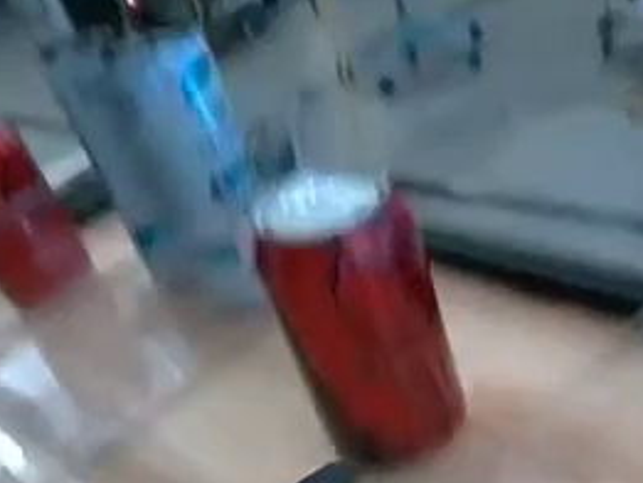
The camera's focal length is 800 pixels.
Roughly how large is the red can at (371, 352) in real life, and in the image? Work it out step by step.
Actual size ≈ 12.5 cm
Edge pixels: (312, 172), (407, 458)
Size in pixels = √((407 - 312)² + (458 - 172)²) = 301 px
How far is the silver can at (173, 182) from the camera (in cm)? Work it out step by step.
Actual size ≈ 14.7 cm
Edge pixels: (119, 37), (215, 293)
Size in pixels = √((215 - 119)² + (293 - 37)²) = 273 px
Depth = focal length × actual size / size in pixels = 800 × 14.7 / 273 = 43.1 cm
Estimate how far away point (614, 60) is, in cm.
308.6
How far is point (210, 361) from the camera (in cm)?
46.2
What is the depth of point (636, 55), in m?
3.036
